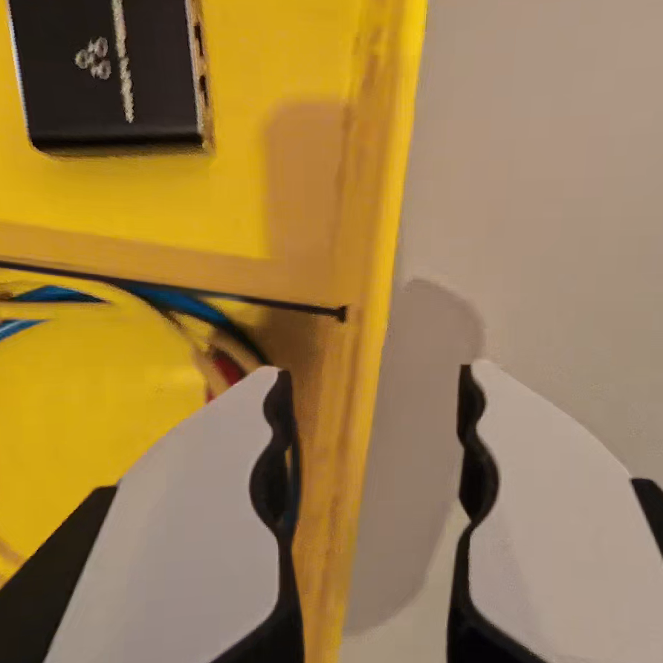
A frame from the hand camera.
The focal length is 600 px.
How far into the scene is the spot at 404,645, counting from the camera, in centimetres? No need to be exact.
25 centimetres
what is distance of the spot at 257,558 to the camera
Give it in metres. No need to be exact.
0.08 metres
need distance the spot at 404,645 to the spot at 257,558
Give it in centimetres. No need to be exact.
20 centimetres
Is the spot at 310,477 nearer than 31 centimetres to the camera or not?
yes
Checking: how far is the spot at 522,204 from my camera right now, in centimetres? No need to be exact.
24 centimetres
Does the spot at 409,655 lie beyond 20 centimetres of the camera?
yes
